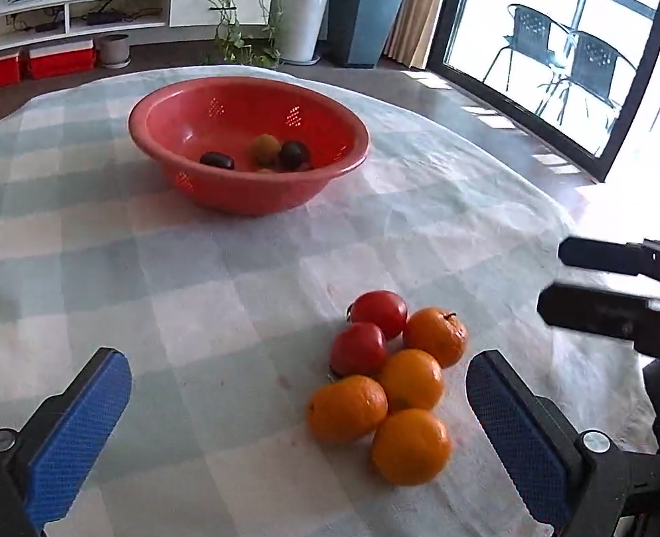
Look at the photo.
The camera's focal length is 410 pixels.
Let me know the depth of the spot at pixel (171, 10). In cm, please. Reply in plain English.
The spot at pixel (171, 10) is at a depth of 151.0 cm.
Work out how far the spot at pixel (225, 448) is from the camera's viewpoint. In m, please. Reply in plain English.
Measured from the camera, the spot at pixel (225, 448) is 0.180 m away.
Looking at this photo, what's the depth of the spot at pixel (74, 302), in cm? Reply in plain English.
The spot at pixel (74, 302) is at a depth of 21.3 cm.
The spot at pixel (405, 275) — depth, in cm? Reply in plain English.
The spot at pixel (405, 275) is at a depth of 29.7 cm.
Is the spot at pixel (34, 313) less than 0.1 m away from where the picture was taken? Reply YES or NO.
NO
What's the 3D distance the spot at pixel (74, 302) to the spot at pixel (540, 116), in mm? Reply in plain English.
The straight-line distance between the spot at pixel (74, 302) and the spot at pixel (540, 116) is 2490 mm.
